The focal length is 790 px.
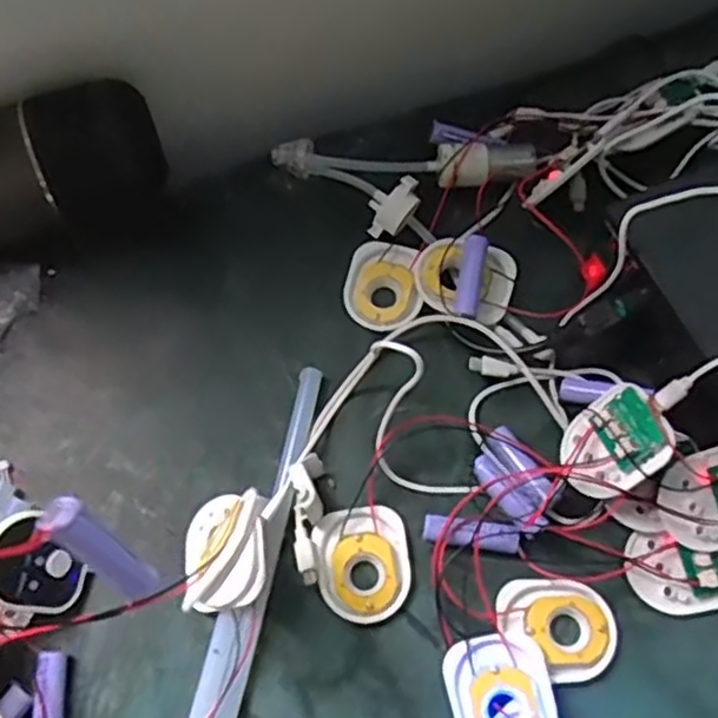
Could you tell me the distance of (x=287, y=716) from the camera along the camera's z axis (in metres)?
0.403

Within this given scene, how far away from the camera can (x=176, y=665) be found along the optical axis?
16.10 inches

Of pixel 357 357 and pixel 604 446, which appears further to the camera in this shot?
pixel 357 357

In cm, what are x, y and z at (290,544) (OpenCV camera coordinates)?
(-3.7, 9.9, 42.3)

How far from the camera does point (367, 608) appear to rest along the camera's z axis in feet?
1.347

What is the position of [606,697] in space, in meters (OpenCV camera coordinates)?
(0.123, 0.168, 0.401)

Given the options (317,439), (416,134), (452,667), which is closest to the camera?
(452,667)

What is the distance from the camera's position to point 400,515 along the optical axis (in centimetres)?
43.3

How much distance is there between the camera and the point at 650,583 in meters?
0.417

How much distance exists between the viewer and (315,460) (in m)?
0.433

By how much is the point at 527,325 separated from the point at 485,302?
2.8 centimetres

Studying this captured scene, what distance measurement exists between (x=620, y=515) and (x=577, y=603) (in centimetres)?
5.1

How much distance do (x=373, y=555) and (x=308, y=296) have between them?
0.532 feet

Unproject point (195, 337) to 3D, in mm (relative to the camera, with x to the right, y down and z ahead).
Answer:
(-101, -13, 482)

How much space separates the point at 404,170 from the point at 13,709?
0.371m

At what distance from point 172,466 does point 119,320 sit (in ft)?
0.335

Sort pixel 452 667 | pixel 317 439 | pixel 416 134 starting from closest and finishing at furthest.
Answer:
pixel 452 667
pixel 317 439
pixel 416 134

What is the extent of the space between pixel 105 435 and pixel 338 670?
0.186 m

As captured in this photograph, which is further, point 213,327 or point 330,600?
point 213,327

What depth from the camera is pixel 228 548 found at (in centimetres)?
34.5

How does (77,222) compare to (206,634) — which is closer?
(206,634)

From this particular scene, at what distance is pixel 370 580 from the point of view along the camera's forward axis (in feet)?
1.406

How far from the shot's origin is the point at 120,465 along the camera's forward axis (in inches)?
17.72
